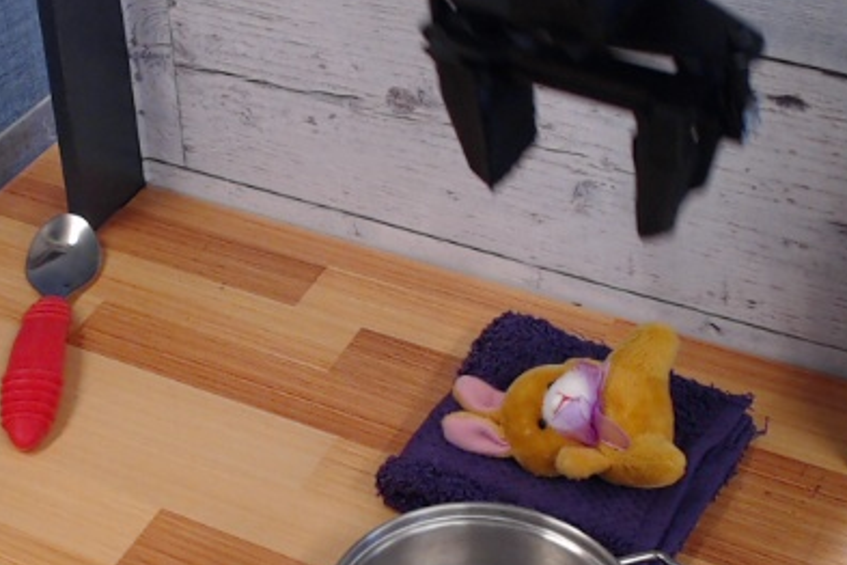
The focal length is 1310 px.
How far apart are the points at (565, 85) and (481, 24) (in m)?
0.030
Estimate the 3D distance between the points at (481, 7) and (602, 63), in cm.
3.6
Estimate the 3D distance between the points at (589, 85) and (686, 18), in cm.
3.3
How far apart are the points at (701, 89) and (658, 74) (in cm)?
1.8
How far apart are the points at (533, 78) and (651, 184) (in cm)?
4.6
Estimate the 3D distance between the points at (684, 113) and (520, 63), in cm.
5.5
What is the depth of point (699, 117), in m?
0.342
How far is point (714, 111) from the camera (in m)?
0.340
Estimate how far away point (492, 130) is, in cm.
39.4
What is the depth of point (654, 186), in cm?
36.2
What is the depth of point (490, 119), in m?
0.391
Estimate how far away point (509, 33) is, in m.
0.374
